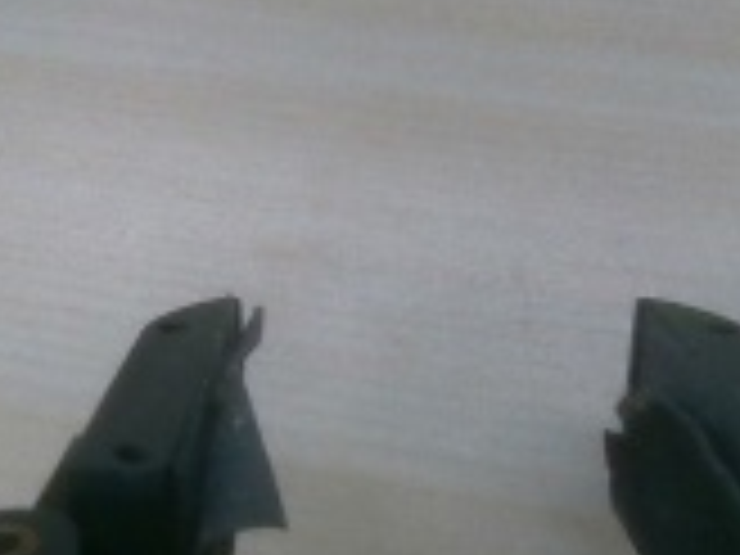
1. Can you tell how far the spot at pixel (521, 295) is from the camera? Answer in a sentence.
The spot at pixel (521, 295) is at a depth of 13.6 cm.
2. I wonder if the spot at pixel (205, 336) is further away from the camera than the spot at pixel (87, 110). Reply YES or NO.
NO
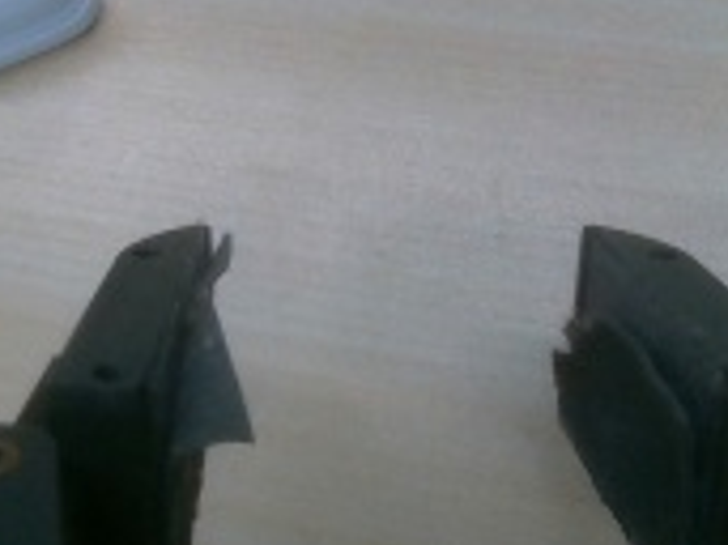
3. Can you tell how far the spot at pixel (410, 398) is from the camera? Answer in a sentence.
The spot at pixel (410, 398) is at a depth of 13.0 cm.
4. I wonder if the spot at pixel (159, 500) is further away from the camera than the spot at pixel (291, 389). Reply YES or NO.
NO
